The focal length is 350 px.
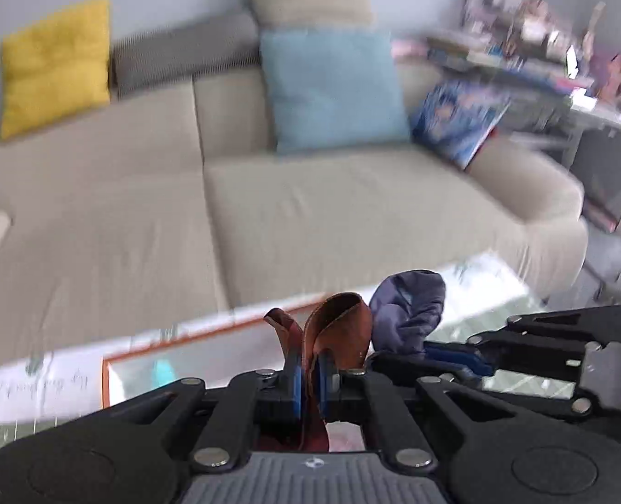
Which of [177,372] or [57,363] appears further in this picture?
[57,363]

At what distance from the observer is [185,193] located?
819 mm

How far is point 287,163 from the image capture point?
0.902m

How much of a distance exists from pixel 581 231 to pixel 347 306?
100.3 centimetres

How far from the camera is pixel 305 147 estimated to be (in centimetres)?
93.5

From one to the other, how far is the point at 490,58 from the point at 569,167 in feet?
3.698

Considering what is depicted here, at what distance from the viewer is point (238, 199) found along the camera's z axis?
2.541 ft

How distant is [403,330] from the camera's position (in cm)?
16.5

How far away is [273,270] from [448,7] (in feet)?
4.485

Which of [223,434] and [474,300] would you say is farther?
[474,300]

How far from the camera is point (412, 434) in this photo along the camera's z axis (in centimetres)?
6.2

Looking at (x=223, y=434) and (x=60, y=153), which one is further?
(x=60, y=153)

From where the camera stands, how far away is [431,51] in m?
1.170

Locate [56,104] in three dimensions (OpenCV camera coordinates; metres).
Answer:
(-0.774, -0.469, 0.767)

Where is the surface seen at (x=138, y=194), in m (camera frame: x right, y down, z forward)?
(-0.455, -0.160, 0.826)

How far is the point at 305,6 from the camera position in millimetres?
924

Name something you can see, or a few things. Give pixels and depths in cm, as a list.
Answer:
- brown cloth (339,331): 14.0 cm
- orange box (202,350): 36.7 cm

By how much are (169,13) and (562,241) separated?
139.9 centimetres
